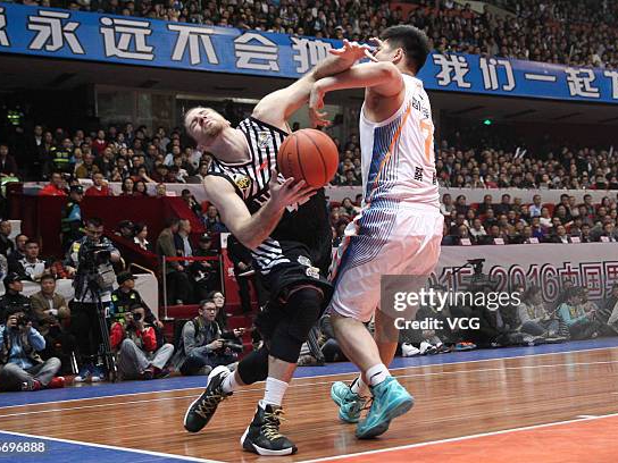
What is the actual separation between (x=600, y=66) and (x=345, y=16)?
895cm

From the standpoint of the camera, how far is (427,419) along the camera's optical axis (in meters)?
5.72

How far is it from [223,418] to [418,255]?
6.93 ft

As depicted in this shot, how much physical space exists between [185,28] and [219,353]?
10.8m

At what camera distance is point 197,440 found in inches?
204

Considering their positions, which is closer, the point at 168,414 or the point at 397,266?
the point at 397,266

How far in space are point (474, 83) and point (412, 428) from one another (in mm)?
20697

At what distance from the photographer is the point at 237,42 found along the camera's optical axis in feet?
69.7

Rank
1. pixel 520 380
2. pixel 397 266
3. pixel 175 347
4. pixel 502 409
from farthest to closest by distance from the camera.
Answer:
pixel 175 347 > pixel 520 380 > pixel 502 409 > pixel 397 266

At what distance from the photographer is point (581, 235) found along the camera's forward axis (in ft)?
62.7

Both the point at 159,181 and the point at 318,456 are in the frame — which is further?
the point at 159,181

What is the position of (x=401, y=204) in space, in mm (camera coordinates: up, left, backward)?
(153, -529, -5143)

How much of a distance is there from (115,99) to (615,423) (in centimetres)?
2131

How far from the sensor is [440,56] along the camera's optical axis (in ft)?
79.9

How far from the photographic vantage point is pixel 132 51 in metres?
19.8

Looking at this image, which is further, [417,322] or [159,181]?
[159,181]

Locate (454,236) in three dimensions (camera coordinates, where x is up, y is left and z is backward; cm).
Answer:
(-10, -275, -1691)

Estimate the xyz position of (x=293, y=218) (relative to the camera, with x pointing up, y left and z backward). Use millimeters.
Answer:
(71, 84, -4923)

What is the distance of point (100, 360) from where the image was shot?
38.4 feet

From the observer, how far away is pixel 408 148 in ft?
16.9

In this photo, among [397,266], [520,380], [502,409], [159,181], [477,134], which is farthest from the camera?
[477,134]

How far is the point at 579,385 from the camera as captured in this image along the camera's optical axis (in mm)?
7598

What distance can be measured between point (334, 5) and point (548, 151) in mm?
9817
